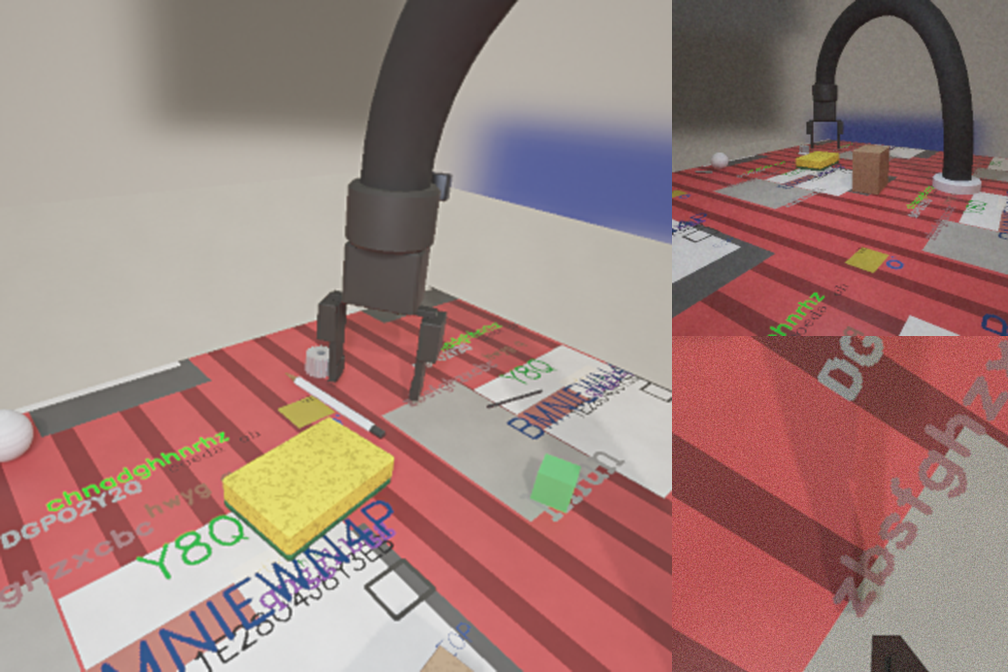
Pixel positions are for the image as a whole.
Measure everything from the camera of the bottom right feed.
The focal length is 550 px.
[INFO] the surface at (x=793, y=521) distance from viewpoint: 7.1 in.
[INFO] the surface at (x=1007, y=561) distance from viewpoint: 7.6 in.
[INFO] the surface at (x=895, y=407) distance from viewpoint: 7.2 in.
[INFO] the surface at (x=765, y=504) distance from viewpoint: 7.0 in.
